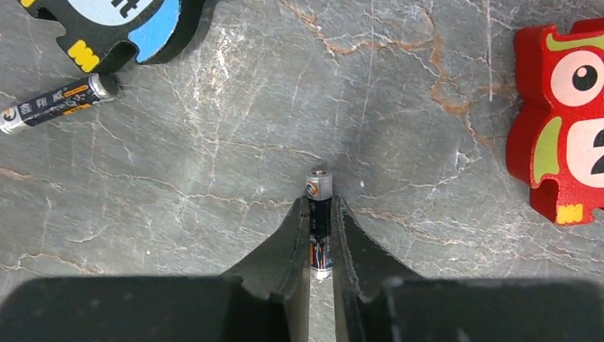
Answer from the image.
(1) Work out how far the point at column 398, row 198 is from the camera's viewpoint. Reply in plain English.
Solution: Approximately 15.2 centimetres.
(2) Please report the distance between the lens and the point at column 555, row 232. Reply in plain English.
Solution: That's 15.3 centimetres.
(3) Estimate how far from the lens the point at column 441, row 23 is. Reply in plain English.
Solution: 13.3 centimetres from the camera.
